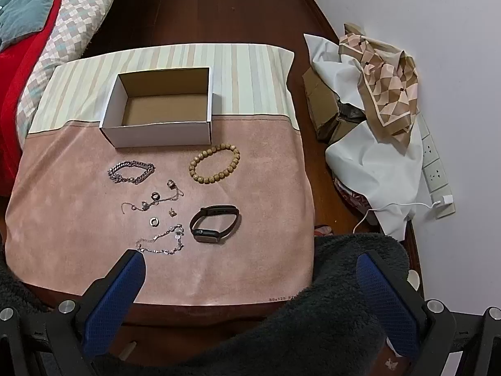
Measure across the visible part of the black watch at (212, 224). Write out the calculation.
Actual span ≈ 7.0 cm
Edge pixels: (189, 224), (235, 224)
Span in the image = 235 - 189 = 46 px
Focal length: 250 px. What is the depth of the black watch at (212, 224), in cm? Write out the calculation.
Depth = focal length * actual span / span in the image = 250 * 7.0 / 46 = 38.0 cm
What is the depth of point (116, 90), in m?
0.385
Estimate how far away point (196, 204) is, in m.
0.386
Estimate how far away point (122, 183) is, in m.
0.384
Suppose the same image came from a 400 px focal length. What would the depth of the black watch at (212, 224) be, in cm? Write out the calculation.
Depth = focal length * actual span / span in the image = 400 * 7.0 / 46 = 60.9 cm
